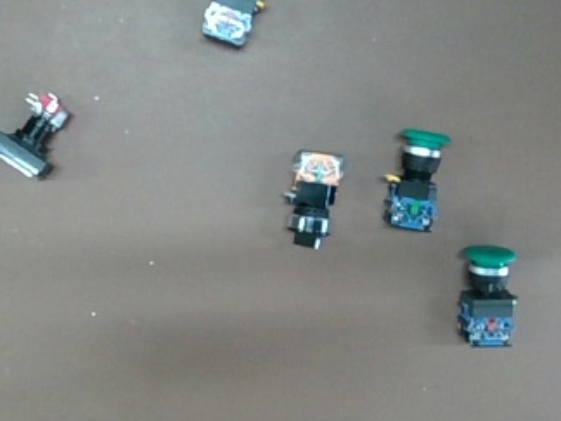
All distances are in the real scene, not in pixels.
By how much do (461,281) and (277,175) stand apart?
17.8cm

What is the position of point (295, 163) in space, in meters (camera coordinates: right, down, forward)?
(0.010, -0.038, 0.559)

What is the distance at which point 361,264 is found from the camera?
579 millimetres

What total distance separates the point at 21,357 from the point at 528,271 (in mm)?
438

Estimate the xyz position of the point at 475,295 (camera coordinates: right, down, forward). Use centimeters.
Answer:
(15.6, 6.9, 57.8)

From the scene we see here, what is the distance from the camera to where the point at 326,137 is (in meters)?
0.563

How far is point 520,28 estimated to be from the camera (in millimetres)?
568

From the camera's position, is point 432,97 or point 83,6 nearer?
point 83,6

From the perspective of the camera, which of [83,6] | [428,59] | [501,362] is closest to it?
[83,6]

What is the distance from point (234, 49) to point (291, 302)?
21.6cm

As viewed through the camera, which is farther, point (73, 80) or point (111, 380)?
point (111, 380)

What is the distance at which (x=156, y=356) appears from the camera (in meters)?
0.572

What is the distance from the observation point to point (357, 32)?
21.86 inches

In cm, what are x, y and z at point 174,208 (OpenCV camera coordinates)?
(-9.0, -0.1, 55.7)

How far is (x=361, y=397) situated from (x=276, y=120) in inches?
9.78

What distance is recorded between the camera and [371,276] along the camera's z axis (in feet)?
1.907

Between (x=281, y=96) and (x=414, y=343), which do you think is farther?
(x=414, y=343)

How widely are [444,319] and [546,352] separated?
0.298 ft

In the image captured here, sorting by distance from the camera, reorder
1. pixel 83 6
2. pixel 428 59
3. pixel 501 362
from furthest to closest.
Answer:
pixel 501 362 > pixel 428 59 > pixel 83 6

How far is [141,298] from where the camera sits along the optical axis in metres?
0.564

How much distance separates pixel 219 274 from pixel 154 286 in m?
0.056

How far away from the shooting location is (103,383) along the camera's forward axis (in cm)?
57.0

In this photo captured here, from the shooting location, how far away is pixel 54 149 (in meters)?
0.541
